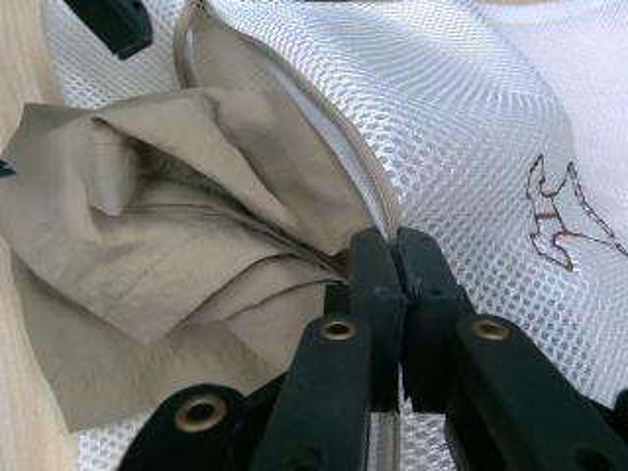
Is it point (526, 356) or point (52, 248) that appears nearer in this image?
point (526, 356)

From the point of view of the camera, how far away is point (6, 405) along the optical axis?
0.200 metres

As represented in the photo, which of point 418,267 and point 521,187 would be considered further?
point 521,187

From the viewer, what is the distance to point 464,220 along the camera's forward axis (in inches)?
6.14

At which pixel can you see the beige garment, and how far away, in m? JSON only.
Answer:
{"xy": [161, 244], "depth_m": 0.138}

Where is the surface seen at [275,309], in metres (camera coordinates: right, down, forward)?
(-0.014, 0.029, 0.168)

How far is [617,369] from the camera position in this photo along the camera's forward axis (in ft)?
0.508

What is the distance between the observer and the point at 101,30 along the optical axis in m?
0.150

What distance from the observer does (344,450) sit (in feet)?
0.161

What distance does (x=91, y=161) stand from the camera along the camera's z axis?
0.440ft

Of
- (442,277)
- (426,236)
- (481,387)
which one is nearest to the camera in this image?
(481,387)

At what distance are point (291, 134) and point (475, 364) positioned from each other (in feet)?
0.348

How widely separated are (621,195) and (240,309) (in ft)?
0.840

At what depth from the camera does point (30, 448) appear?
0.637ft

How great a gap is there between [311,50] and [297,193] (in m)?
0.059

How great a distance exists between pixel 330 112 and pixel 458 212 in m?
0.059

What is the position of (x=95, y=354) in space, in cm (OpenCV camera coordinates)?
(-9.8, 5.4, 20.1)

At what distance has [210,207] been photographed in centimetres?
15.5

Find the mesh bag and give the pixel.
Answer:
(526, 126)
